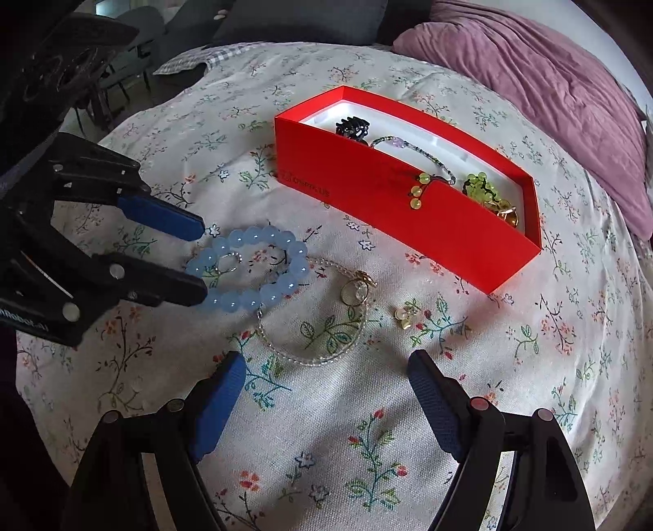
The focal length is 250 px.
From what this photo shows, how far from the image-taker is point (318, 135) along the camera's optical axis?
0.414 ft

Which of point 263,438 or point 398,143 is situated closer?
point 263,438

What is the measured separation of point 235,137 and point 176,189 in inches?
3.17

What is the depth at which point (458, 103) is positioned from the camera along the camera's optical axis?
243 millimetres

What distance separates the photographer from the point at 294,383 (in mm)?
116

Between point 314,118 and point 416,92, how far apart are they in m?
0.218

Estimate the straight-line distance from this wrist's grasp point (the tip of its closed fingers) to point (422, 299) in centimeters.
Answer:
6.2

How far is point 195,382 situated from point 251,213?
0.111 m

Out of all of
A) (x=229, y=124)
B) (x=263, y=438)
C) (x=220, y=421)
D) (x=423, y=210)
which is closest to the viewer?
(x=220, y=421)

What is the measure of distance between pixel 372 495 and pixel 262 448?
5.7 centimetres

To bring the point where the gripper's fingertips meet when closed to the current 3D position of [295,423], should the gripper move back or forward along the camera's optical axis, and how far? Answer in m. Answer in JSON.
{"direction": "back", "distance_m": 0.022}

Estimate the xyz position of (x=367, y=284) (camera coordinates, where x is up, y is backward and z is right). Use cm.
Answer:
(0.1, -14.0, 2.3)

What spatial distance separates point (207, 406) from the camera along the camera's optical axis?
0.071m

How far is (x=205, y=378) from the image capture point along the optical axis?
0.108m

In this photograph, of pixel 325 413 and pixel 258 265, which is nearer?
pixel 325 413

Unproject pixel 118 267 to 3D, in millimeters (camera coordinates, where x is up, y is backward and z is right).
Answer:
(8, -75, -84)

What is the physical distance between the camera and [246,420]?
104 mm

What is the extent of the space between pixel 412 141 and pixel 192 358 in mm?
206

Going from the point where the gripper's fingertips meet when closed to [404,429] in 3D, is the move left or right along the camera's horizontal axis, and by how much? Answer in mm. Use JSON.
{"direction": "right", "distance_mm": 36}

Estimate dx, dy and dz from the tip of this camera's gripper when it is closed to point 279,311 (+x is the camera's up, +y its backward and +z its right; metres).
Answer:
(0.024, -0.001, -0.027)

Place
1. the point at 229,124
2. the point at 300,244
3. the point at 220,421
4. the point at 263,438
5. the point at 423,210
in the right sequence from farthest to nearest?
1. the point at 229,124
2. the point at 300,244
3. the point at 423,210
4. the point at 263,438
5. the point at 220,421

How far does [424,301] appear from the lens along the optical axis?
139mm

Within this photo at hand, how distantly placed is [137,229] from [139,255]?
0.084ft

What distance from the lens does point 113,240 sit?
135 mm

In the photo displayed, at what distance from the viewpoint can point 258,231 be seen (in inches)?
6.04

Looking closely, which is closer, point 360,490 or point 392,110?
point 360,490

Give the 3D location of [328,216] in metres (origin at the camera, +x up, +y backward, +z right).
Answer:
(0.047, -0.162, 0.001)
